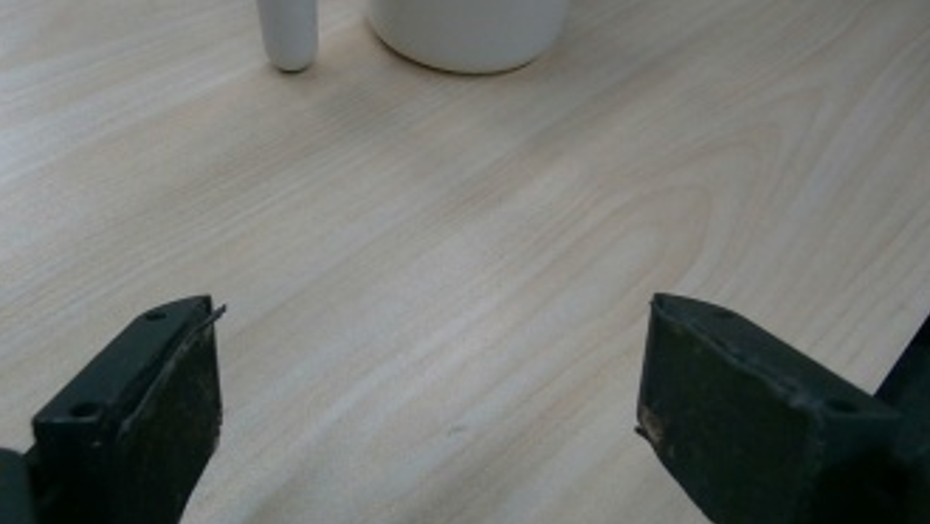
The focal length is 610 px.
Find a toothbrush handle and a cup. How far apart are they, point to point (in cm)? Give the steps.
Toothbrush handle: pixel (286, 9), depth ~ 17.9 cm
Cup: pixel (469, 7), depth ~ 18.5 cm
Gap across the image ~ 5.5 cm
Depth gap = 18.5 - 17.9 = 0.6 cm
Total distance = sqrt(gap across the image**2 + depth gap**2) = sqrt(5.5**2 + 0.6**2) = 5.5 cm
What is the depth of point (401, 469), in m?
0.129
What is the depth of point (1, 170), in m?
0.171
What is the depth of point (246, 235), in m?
0.162
